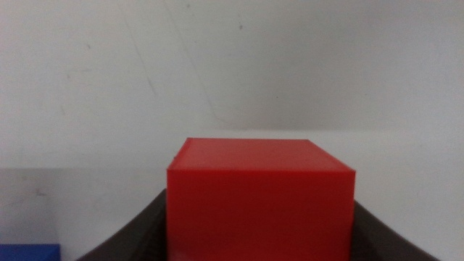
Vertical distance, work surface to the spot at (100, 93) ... 0 millimetres.
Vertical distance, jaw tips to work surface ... 71 millimetres.
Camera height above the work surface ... 184 millimetres.
